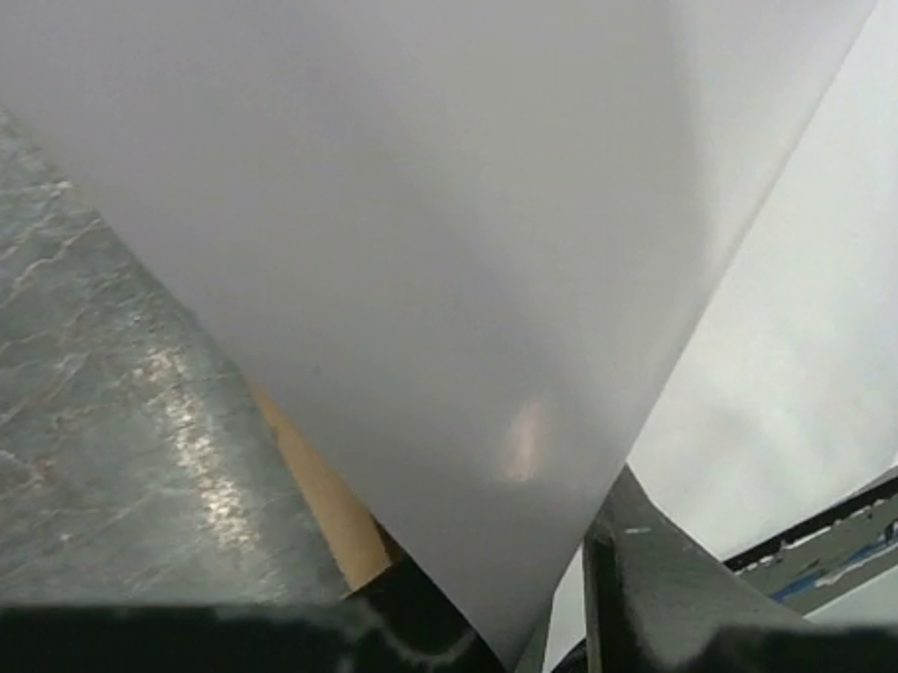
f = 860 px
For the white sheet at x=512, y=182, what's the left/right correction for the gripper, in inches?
left by 0.5 inches
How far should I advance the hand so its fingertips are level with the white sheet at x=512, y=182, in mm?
88 millimetres
